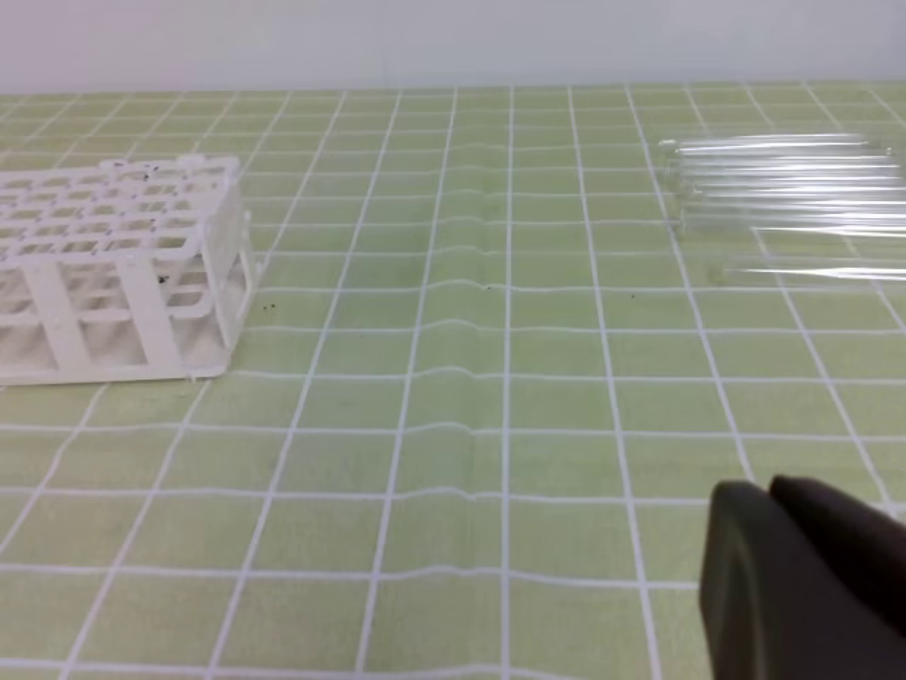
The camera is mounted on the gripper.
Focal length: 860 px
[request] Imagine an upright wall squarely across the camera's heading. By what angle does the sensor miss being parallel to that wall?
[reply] 34°
